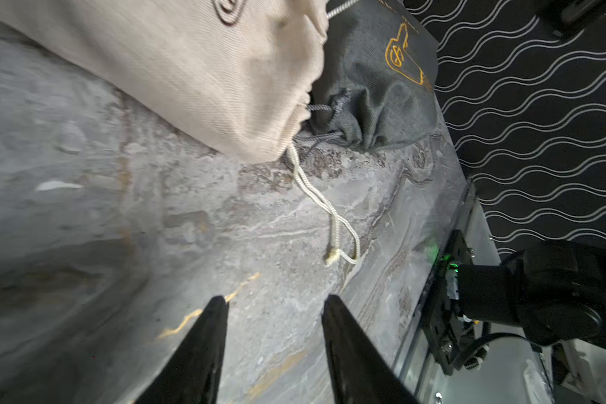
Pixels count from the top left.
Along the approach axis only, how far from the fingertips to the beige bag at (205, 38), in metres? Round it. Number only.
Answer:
0.06
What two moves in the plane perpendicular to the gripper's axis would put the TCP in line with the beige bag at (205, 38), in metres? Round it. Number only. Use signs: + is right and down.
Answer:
-0.03, -0.09
